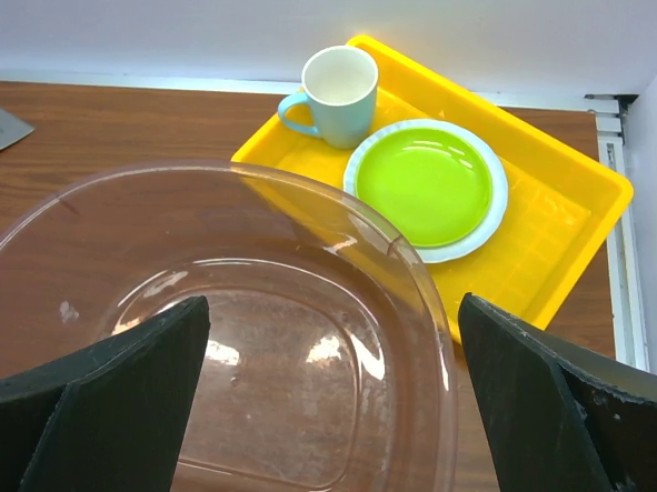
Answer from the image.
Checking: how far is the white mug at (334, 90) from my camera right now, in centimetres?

48.5

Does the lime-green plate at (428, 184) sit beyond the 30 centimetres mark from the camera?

Yes

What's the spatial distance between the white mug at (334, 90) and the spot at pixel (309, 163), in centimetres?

10.6

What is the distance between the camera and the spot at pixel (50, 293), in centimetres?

42.8

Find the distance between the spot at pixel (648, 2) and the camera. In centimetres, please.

45.1

